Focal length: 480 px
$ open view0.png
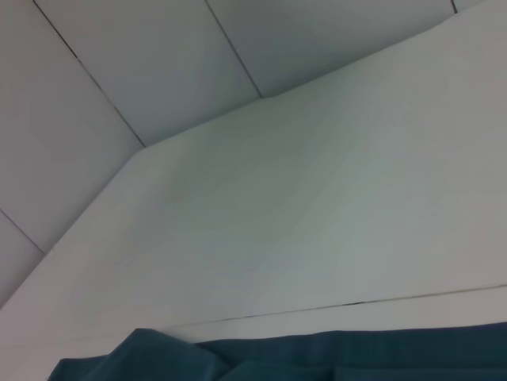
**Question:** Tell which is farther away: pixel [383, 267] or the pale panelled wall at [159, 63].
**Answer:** The pale panelled wall at [159, 63]

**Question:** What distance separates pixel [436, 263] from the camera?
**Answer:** ~0.390 metres

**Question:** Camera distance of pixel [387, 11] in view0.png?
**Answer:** ~0.792 metres

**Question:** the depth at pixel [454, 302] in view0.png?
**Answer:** ~0.351 metres

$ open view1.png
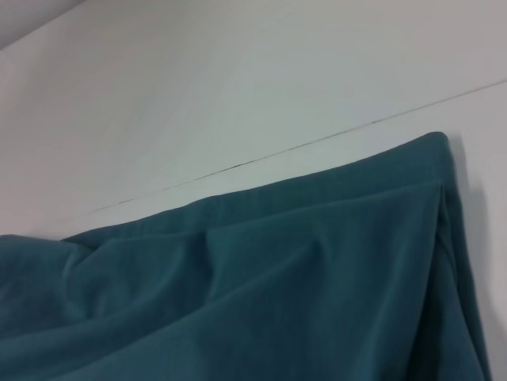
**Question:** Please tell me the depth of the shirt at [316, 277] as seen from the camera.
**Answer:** ~0.262 metres

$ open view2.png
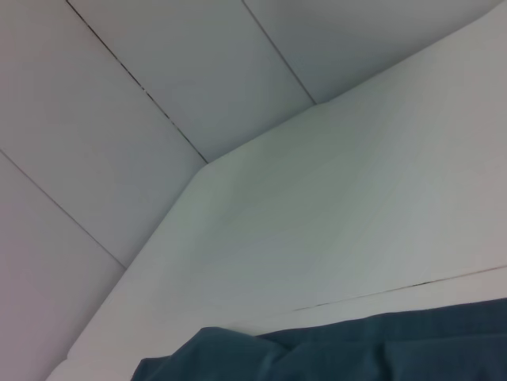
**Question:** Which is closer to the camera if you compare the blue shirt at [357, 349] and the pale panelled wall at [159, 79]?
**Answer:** The blue shirt

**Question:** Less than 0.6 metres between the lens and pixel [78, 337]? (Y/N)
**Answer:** N

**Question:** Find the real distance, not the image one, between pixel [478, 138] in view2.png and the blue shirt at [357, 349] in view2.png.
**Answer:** ~0.279 metres

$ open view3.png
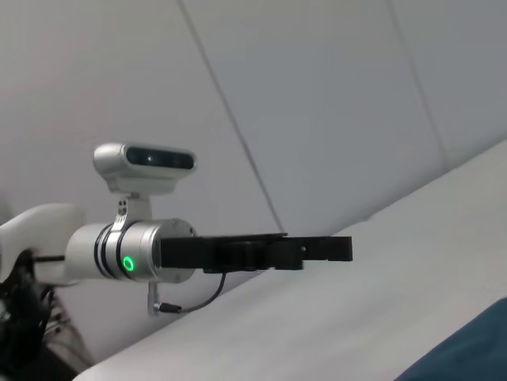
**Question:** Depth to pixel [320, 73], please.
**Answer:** ~0.895 metres

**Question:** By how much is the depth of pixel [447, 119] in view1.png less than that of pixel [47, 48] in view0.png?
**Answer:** 0.731 metres

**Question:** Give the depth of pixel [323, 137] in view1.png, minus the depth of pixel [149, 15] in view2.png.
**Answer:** -0.669 metres

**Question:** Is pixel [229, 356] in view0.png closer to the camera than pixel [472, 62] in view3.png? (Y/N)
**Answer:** Y

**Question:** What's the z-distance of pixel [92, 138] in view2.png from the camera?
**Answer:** ~1.053 metres

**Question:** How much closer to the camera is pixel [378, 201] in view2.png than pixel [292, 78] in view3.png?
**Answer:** 0.311 metres

